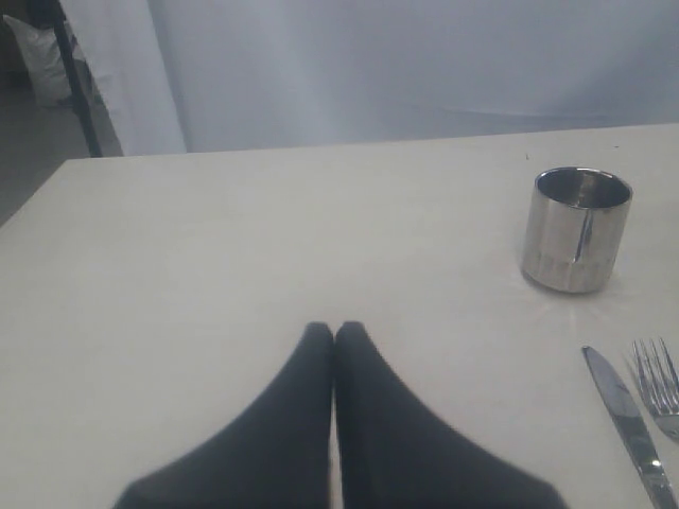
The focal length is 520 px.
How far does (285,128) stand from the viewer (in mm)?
874

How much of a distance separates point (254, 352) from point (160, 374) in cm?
6.6

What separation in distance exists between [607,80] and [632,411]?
64.5 centimetres

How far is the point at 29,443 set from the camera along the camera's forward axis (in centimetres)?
33.2

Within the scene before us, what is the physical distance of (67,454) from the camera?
1.062 feet

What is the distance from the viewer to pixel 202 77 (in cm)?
83.0

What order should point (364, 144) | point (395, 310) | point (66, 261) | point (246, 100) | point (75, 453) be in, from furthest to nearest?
point (246, 100) → point (364, 144) → point (66, 261) → point (395, 310) → point (75, 453)

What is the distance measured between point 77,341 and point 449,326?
11.14 inches

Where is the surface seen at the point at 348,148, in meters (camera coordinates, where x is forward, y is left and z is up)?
(0.688, -0.014, 0.108)

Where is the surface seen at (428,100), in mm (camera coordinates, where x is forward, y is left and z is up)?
(857, -148, 214)

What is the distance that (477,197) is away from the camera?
55.2cm

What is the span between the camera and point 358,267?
1.498 feet

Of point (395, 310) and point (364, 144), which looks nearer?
point (395, 310)

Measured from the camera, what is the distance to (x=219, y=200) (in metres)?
0.58

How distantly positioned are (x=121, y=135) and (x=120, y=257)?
41.5 centimetres

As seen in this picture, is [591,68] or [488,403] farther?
[591,68]

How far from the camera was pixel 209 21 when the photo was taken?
78.5cm

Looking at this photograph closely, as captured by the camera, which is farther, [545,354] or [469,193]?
[469,193]

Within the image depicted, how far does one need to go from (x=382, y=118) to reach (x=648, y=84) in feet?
1.33

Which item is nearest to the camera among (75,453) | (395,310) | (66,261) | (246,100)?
(75,453)

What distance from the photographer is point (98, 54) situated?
2.546 ft

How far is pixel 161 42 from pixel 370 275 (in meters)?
0.56

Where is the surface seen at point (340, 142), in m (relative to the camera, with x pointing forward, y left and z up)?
(0.885, -0.004, 0.150)
